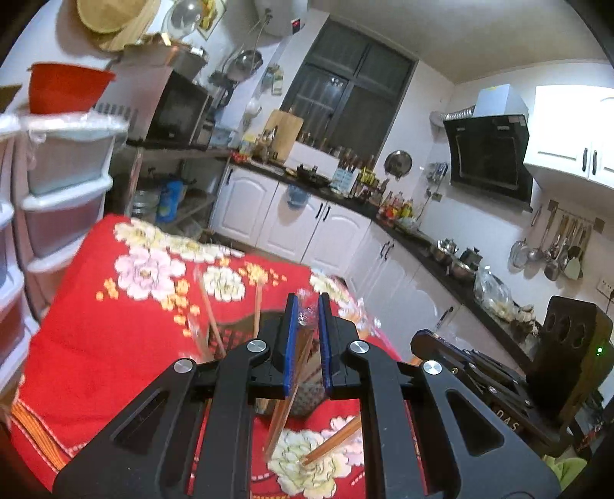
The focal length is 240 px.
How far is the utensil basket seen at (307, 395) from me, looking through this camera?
27cm

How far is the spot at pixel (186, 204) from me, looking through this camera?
131cm

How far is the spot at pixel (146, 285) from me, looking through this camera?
40cm

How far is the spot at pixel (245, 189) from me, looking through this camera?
177cm

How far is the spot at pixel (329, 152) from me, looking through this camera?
229cm

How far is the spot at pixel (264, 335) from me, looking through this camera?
9cm

